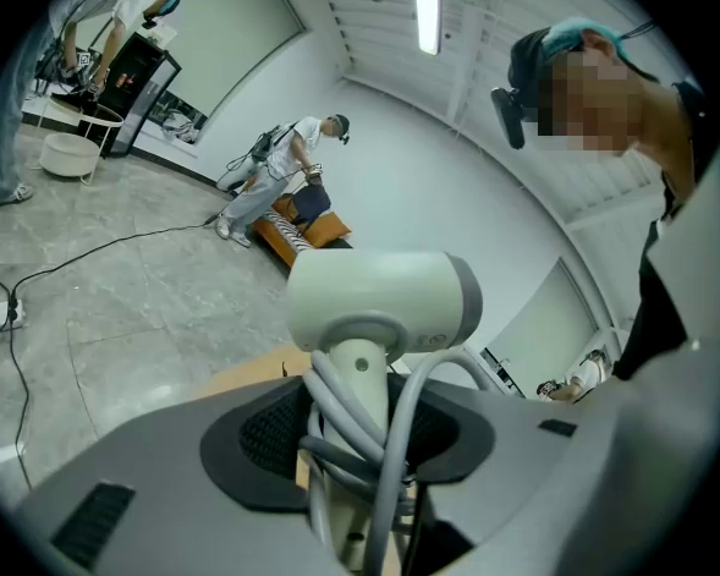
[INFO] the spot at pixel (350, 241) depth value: 2.15 metres
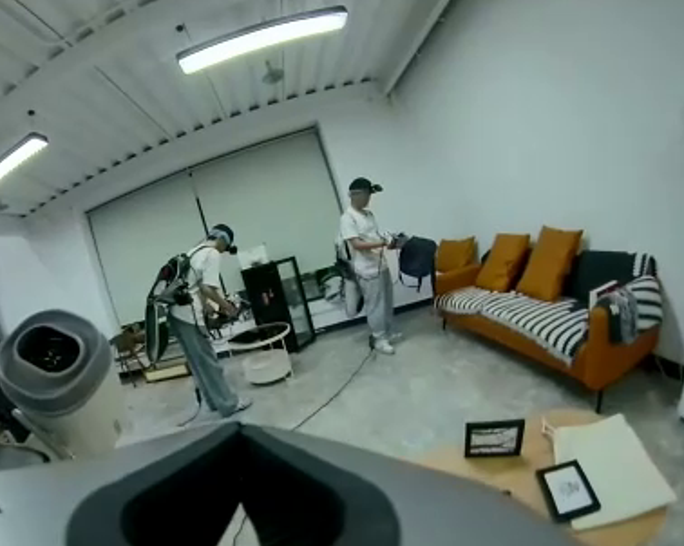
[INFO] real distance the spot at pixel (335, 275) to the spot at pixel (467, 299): 1.60 metres
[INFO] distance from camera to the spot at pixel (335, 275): 3.41 metres
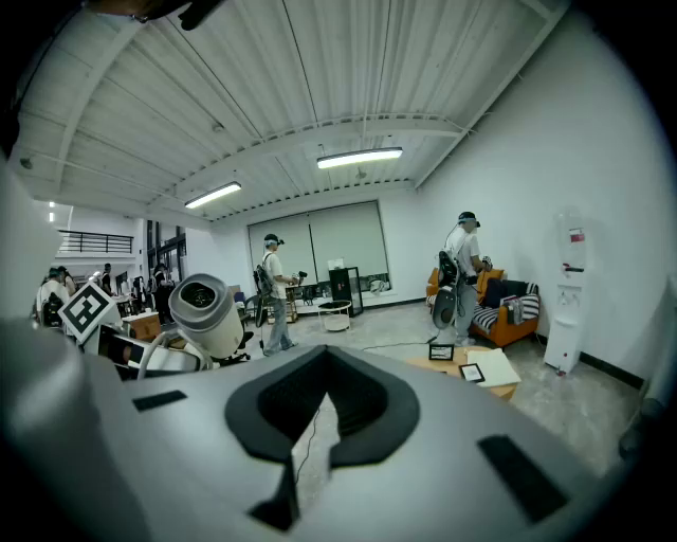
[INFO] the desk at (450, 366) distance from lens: 0.69 metres
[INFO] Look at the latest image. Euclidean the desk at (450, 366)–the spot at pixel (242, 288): 4.26 metres
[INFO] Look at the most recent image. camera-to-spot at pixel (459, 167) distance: 1.84 metres
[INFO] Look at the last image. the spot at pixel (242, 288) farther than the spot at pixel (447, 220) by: 1.29 metres
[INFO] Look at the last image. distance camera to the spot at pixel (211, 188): 2.30 metres
